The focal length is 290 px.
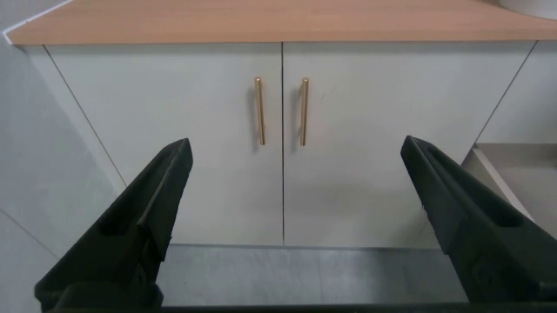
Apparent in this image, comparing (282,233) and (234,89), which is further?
(282,233)

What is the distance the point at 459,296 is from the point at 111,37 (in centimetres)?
116.9

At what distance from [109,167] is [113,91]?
8.91 inches

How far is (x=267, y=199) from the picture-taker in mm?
762

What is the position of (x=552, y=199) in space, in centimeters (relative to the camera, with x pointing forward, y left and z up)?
(73.8, -72.5, -10.2)

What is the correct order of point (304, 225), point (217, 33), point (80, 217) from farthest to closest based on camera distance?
point (304, 225) > point (80, 217) > point (217, 33)

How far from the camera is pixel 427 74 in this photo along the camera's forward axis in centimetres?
49.3

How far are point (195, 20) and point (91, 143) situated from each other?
368 mm

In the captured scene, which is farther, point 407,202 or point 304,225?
point 304,225

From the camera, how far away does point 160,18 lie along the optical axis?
49.7 cm

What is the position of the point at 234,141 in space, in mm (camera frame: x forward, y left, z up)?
(616, 94, 43)

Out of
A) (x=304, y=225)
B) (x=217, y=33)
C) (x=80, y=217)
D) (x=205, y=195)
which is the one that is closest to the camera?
(x=217, y=33)

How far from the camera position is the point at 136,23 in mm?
480

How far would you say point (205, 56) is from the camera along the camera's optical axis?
0.479 m

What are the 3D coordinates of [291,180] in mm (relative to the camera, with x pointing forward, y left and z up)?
(705, -35, -48)

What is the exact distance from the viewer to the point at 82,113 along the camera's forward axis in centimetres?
56.8

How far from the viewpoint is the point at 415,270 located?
0.980 metres

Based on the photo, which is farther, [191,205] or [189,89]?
[191,205]

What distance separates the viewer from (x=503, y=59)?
0.470 metres

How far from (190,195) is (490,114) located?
2.308 ft

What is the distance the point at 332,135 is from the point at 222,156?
0.252m

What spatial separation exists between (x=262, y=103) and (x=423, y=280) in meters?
0.858

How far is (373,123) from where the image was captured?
572 millimetres
